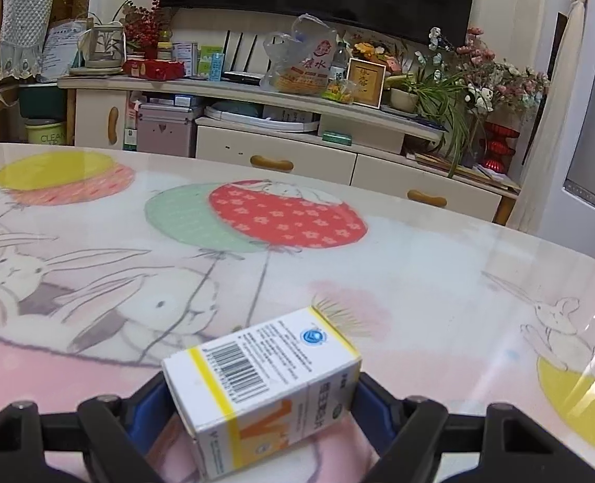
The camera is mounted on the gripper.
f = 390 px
Input: Distance of the cabinet near (293, 153) relative to the spot at (520, 278) (mm)? Digits only.
Output: 946
Input: Which is nearer to us in this shot, the cabinet near (293, 153) or the small white medicine box near (267, 383)?
Output: small white medicine box
Input: Is the spot at (264, 27) more remote from the camera than the spot at (520, 278)? Write 1 for yes and 0 for no.
Output: 1
Input: Is the spot at (82, 127) nearer the camera than the spot at (14, 373), or is it the reverse?
Output: spot at (14, 373)
Input: Depth reading at the spot at (232, 134) (mm)? Digits only.
Output: 1173
Input: Report the depth value at the spot at (67, 302). Use mm. Digits only.
Output: 179
Input: What depth would a depth sensor at the camera report for the spot at (320, 96) (mm)? Digits only.
Output: 1186
